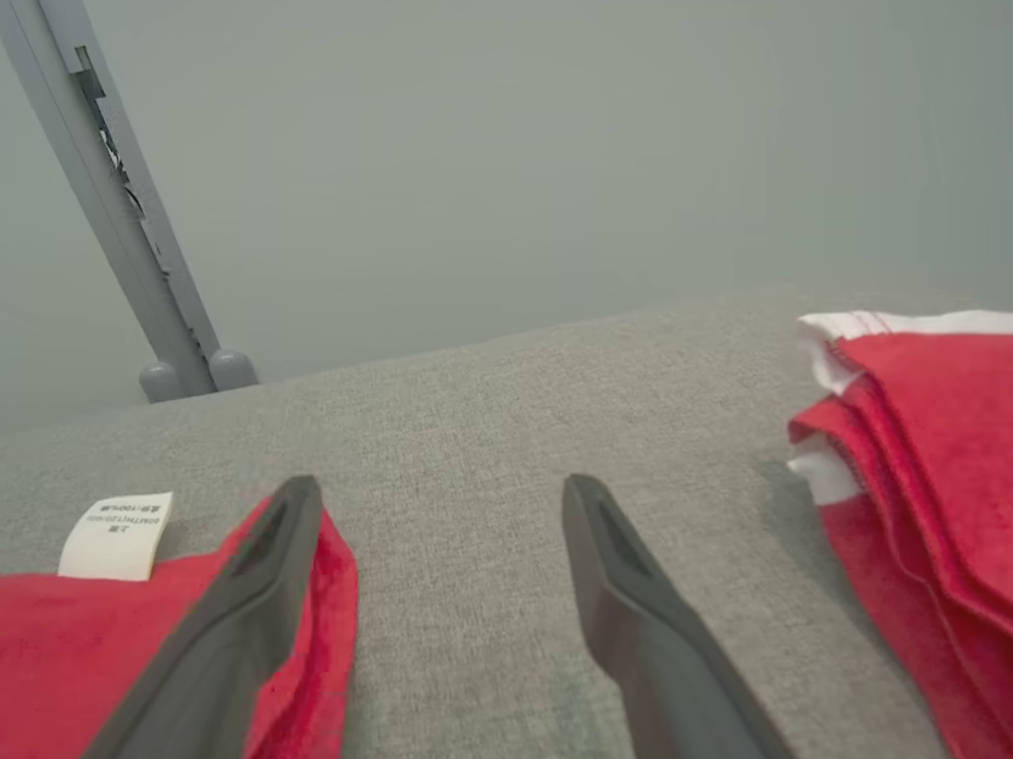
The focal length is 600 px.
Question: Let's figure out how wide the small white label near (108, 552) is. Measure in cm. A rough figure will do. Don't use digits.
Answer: Three centimetres

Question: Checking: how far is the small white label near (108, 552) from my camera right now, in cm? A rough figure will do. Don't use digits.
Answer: Seventeen centimetres

